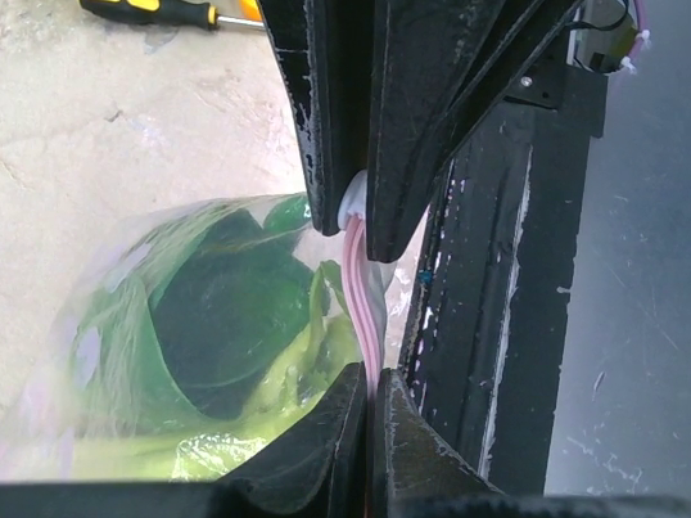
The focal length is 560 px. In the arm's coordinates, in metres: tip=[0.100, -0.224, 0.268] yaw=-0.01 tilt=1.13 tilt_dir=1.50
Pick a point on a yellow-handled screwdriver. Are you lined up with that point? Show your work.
Yellow-handled screwdriver: at (148, 3)
Going straight down, the gripper lands at: (345, 422)
Error right in the picture ≈ -0.165 m
Error up in the picture ≈ 0.311 m
Picture right, in the arm's axes = (cos(yaw), sin(yaw)) = (cos(-0.01), sin(-0.01)) = (1.000, -0.010)
Picture up, in the arm's axes = (-sin(yaw), cos(yaw)) = (0.010, 1.000)
Move = error right × picture right + error up × picture up = -0.165 × (1.000, -0.010) + 0.311 × (0.010, 1.000) = (-0.162, 0.313) m
New position = tip + move = (0.100, -0.224) + (-0.162, 0.313) = (-0.062, 0.089) m
Length of the move = √((-0.162)² + 0.313²) = 0.352 m
Lined up (within 0.02 m)? 0.352 ≥ 0.02, so no
